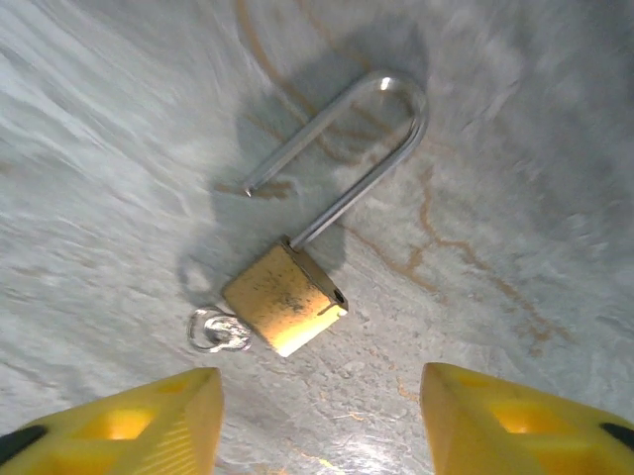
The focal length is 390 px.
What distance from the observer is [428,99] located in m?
0.103

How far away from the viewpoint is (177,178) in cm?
11.4

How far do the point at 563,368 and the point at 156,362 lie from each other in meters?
0.143

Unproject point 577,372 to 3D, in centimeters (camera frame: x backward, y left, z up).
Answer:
(-13.1, -8.9, -4.6)

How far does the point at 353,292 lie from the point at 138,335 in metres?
0.077

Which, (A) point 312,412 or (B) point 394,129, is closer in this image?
(B) point 394,129

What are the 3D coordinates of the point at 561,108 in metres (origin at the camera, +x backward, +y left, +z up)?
(-0.102, -0.064, 0.034)

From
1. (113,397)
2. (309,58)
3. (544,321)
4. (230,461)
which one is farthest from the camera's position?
(230,461)

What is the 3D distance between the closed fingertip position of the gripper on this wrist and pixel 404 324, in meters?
0.045

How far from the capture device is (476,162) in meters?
0.108

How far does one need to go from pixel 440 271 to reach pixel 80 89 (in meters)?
0.117

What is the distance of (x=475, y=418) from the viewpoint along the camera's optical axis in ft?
0.214

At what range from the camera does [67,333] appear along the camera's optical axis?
0.136 m

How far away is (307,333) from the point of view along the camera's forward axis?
0.116 metres

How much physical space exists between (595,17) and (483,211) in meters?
0.054

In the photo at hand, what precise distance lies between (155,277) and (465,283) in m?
0.100

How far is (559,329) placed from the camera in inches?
4.94

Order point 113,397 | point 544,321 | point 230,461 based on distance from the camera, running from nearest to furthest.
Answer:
1. point 113,397
2. point 544,321
3. point 230,461

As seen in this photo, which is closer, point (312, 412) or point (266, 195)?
point (266, 195)

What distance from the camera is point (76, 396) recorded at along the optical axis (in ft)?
0.482

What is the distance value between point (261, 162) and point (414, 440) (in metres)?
0.118

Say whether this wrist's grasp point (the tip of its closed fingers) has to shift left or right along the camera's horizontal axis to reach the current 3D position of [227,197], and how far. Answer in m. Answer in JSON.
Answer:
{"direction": "left", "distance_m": 0.028}

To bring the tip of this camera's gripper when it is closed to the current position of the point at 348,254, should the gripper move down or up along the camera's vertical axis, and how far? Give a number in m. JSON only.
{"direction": "up", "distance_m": 0.030}

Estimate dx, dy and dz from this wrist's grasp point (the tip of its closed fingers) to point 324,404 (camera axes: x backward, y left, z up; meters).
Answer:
(-0.049, -0.001, -0.026)

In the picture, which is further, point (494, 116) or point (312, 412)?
point (312, 412)

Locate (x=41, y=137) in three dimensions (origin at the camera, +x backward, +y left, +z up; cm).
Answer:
(-11.1, 8.1, 2.9)

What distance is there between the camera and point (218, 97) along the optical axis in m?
0.105
